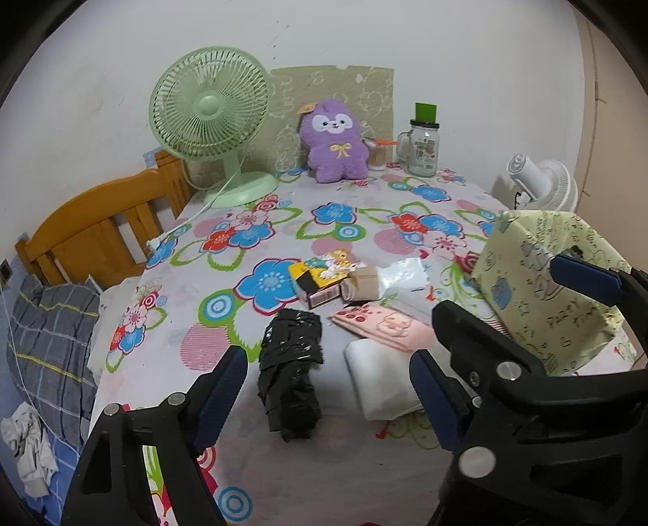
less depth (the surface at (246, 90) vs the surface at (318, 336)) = the surface at (318, 336)
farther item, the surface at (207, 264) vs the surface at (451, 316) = the surface at (207, 264)
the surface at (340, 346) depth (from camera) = 21.7 centimeters
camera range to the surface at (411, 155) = 51.8 centimeters
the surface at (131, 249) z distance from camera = 62.4 centimeters
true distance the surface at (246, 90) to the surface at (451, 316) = 43.5 centimeters
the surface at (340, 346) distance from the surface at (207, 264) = 22.2 centimeters
